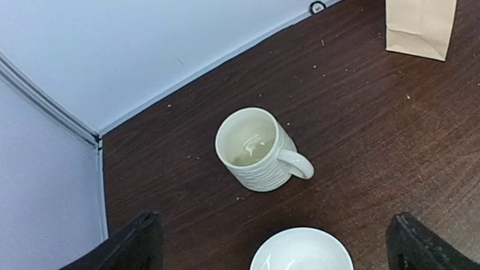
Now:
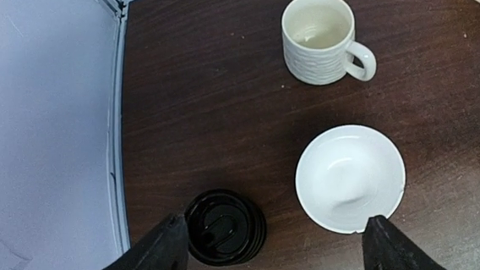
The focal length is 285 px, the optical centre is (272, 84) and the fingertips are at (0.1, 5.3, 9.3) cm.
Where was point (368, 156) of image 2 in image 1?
[321, 250]
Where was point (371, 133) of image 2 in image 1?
[313, 231]
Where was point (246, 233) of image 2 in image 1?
out of view
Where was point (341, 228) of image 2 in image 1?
out of view
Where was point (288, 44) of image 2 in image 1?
[225, 165]
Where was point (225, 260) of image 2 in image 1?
out of view
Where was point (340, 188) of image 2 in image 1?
out of view
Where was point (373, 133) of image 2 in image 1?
[315, 231]
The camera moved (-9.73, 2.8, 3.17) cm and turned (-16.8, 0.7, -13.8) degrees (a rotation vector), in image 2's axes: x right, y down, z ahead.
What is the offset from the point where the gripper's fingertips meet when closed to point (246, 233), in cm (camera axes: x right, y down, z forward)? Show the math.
In image 1: out of view, so can't triangulate
Depth by eye: about 27.9 cm
Right of the camera: about -2.8 cm
Down from the camera: about 16.1 cm
Offset = (right, down, depth) - fingertips = (-2.8, 16.1, 27.9) - (0.1, 5.3, 9.3) = (-2.9, 10.8, 18.6) cm
Between the fingers? no
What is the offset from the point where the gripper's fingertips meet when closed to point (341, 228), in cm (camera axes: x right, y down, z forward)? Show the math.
In image 1: out of view, so can't triangulate
Depth by eye: about 25.9 cm
Right of the camera: about 7.0 cm
Down from the camera: about 14.6 cm
Offset = (right, down, depth) - fingertips = (7.0, 14.6, 25.9) - (0.1, 5.3, 9.3) = (6.9, 9.3, 16.6) cm
Between the fingers? no
